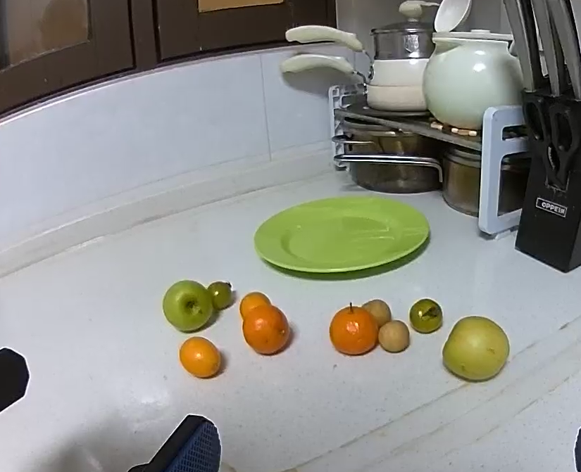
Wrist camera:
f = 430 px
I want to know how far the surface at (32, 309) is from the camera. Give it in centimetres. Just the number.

53.1

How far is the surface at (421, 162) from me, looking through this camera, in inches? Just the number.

24.7

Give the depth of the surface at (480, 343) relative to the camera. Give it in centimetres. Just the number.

28.6

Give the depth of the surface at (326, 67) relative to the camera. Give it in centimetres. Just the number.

78.4

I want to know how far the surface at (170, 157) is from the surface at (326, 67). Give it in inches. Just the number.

12.9

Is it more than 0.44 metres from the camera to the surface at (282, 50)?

Yes

